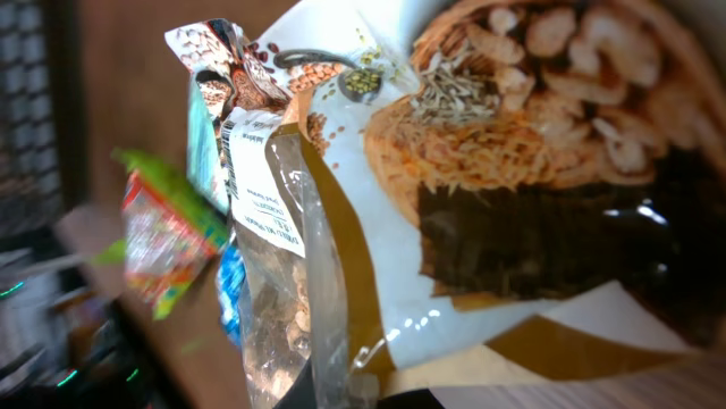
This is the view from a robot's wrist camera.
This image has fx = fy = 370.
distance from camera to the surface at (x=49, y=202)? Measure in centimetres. 53.4 centimetres
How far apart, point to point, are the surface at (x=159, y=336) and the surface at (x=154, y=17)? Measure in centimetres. 39.6 centimetres
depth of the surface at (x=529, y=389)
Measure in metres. 0.175 metres
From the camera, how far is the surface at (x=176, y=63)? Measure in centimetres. 33.5 centimetres
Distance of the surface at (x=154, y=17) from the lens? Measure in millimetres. 345 millimetres
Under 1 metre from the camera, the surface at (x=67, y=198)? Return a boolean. true
